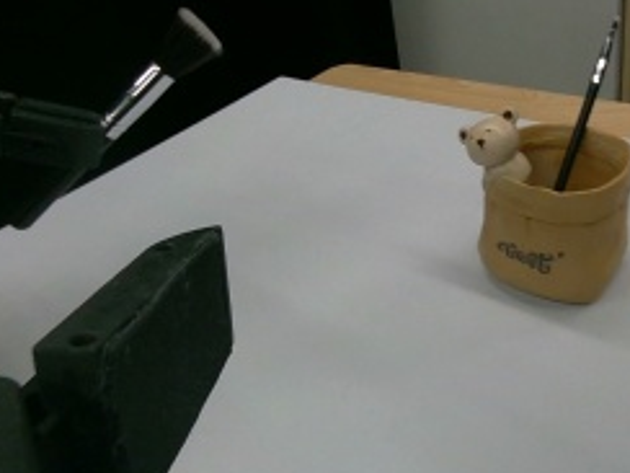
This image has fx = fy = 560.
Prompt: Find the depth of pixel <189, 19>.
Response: approx. 29.2 centimetres

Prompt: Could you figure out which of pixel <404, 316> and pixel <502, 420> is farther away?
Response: pixel <404, 316>

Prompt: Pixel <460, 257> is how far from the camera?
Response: approx. 34.9 centimetres

